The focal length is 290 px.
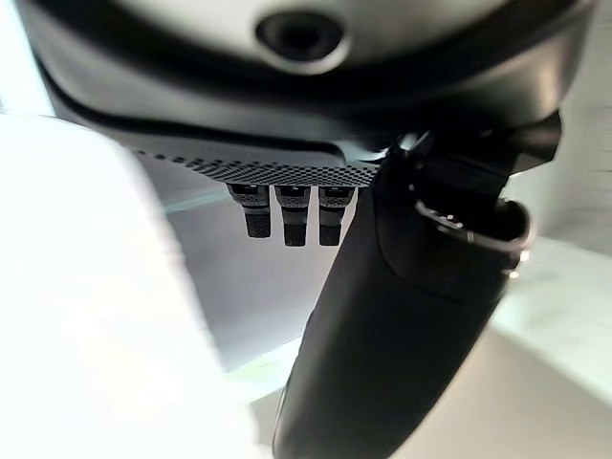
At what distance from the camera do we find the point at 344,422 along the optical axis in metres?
0.088

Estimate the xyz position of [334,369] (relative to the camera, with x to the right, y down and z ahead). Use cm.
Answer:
(0.4, 3.7, 8.4)

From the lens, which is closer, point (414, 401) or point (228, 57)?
point (228, 57)

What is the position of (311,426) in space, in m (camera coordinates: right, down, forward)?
(-0.003, 0.061, 0.096)

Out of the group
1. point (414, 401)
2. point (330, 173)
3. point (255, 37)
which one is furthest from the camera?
point (330, 173)

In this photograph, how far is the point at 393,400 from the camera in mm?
80

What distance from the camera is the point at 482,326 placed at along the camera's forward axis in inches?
2.79

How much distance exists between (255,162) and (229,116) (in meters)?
0.022

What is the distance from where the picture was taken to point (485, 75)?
0.059 m

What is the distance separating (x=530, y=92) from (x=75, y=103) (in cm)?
9.8

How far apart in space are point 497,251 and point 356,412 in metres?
0.060

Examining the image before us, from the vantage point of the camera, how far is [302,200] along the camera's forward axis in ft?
0.593

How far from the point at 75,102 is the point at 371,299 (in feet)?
0.263

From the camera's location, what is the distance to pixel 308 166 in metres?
0.093

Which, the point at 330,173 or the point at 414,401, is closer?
the point at 414,401

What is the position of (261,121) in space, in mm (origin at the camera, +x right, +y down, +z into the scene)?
(-13, -27, 67)

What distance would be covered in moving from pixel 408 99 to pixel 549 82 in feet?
0.097

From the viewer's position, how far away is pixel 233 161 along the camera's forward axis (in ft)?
0.280

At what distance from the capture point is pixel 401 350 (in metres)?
0.075

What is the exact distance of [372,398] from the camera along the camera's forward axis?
82 mm

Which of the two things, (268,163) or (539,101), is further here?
(268,163)

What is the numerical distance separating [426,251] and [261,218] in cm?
14.9

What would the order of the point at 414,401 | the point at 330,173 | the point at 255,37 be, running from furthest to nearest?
the point at 330,173 > the point at 414,401 > the point at 255,37
